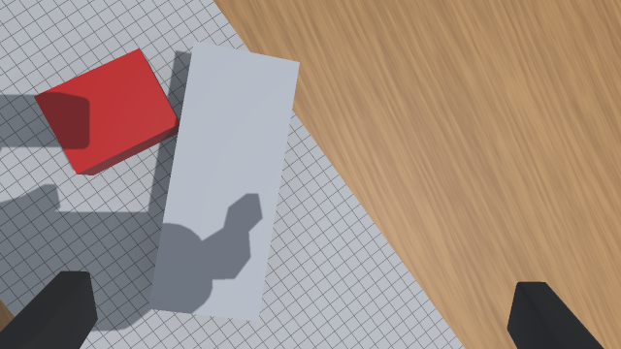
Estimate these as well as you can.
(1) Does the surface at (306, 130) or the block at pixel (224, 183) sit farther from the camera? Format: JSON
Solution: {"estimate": "surface at (306, 130)"}
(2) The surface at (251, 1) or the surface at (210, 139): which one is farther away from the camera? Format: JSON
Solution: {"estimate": "surface at (251, 1)"}
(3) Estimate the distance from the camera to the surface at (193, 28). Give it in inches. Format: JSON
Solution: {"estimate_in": 12.5}
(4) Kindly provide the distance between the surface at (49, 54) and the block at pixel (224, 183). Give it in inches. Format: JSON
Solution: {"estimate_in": 5.5}
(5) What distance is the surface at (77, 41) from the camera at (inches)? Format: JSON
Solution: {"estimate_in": 12.0}
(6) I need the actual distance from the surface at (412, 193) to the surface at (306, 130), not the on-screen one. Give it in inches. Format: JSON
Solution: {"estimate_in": 3.4}
